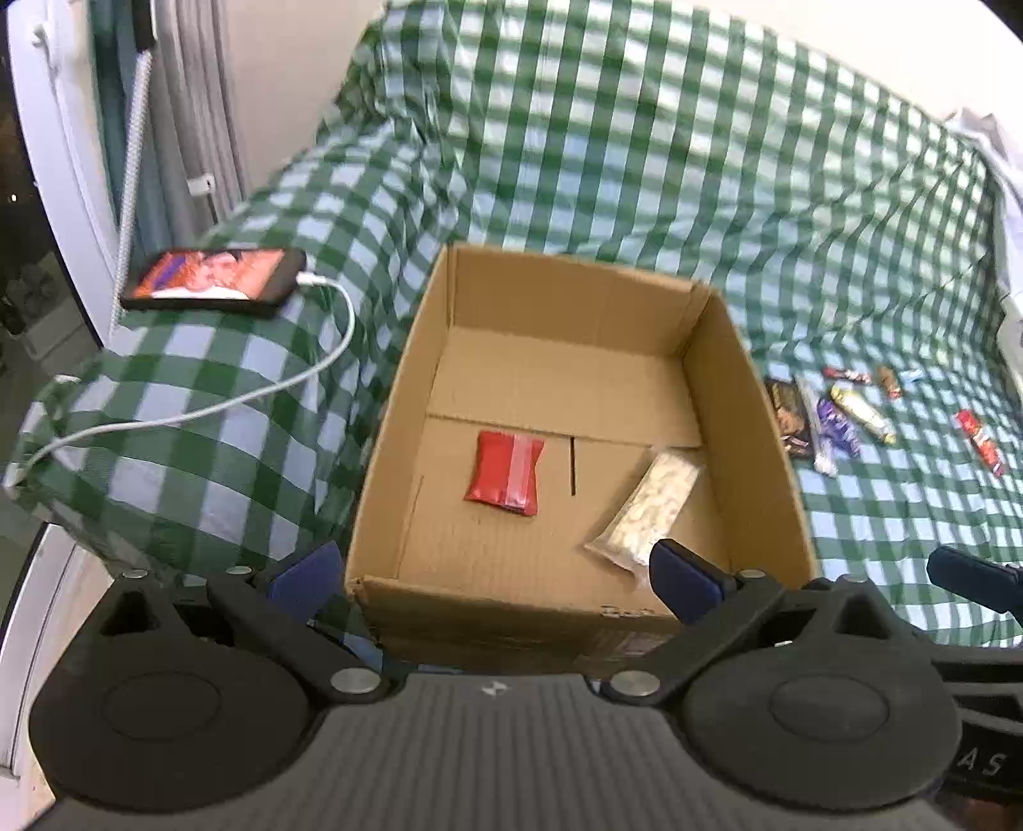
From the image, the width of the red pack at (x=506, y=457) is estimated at 4.9 centimeters.
